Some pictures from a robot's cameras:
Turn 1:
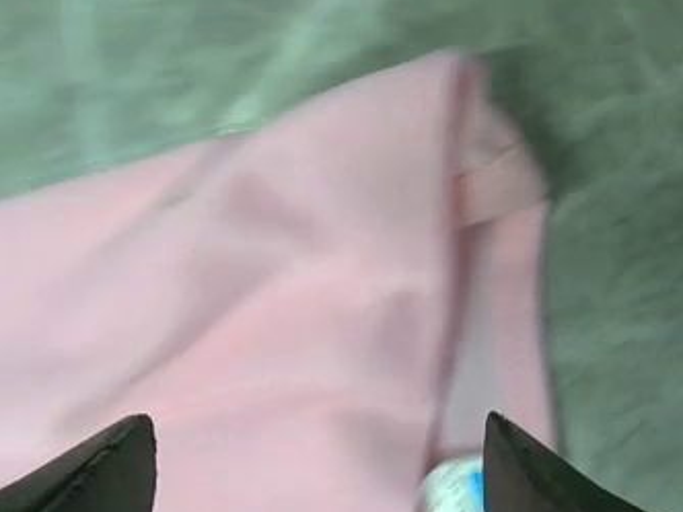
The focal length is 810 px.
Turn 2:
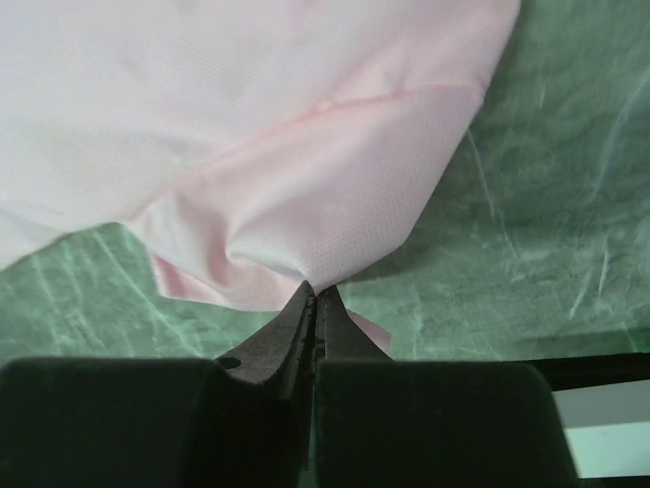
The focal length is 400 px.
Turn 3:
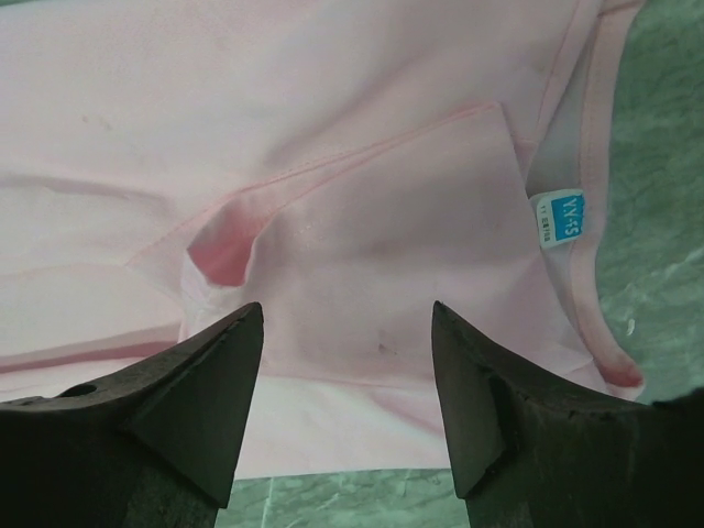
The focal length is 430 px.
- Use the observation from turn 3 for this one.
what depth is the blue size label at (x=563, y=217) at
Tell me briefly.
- That's 18.9 cm.
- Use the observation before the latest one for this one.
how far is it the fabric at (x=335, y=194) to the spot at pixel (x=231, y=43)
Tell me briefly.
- Roughly 7.1 cm.
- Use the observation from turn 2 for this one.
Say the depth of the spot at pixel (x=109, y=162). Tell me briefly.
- Depth: 19.8 cm.
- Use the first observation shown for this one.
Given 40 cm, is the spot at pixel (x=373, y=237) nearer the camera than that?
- Yes
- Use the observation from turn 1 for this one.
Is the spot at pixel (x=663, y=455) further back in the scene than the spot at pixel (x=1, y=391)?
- No
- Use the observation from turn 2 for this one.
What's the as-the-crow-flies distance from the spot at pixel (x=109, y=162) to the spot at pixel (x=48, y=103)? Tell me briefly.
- ~3.8 cm
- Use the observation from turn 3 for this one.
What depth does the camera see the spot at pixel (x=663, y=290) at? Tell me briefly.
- About 20.5 cm from the camera.
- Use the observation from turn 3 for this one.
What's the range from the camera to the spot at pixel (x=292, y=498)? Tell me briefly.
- Its depth is about 25.0 cm.
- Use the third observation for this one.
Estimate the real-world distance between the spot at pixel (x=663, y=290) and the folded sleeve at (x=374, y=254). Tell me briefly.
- roughly 14.0 cm
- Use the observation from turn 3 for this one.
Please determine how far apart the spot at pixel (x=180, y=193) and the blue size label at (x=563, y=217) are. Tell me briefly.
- About 16.8 cm, straight-line.
